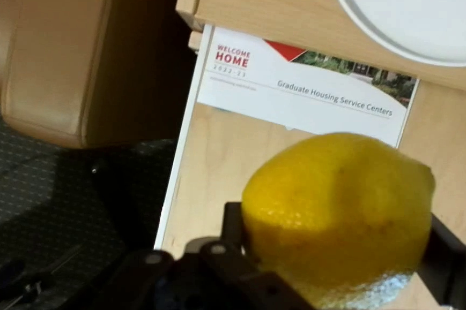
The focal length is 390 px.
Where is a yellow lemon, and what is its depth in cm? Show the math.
Location: (337, 199)
Endpoints: (253, 174), (419, 262)
Apparent size = √((419 − 253)² + (262 − 174)²) = 188 px
Physical size ≈ 6.7 cm
Depth = focal length × physical size / apparent size = 390 × 6.7 / 188 = 13.9 cm
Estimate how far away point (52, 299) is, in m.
1.244
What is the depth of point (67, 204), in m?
1.197
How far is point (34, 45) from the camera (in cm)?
43.6
